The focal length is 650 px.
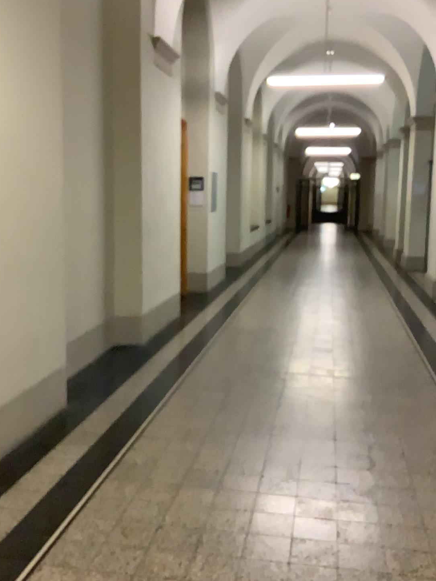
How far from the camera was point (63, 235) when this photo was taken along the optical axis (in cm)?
448

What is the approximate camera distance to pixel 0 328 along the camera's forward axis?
3600mm

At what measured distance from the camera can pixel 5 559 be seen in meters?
2.72

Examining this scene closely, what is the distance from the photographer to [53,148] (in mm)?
4262

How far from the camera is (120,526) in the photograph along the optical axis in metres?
2.99

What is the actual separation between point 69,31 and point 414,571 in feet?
12.9

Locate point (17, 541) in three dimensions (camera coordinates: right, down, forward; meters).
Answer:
(-0.87, 1.09, 2.87)

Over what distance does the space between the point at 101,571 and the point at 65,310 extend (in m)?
2.29

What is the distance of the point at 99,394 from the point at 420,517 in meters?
2.39

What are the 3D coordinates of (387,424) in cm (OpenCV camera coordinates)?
(112, 89, 431)

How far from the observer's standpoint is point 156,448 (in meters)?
3.85

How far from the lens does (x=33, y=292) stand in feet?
13.3

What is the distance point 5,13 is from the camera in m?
3.52

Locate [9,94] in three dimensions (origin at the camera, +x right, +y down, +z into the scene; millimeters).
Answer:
(-1164, -1093, 3584)

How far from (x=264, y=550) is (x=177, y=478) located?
784 millimetres

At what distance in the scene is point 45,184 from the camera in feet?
13.6

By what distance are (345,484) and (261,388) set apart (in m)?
1.62

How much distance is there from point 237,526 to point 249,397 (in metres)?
1.82
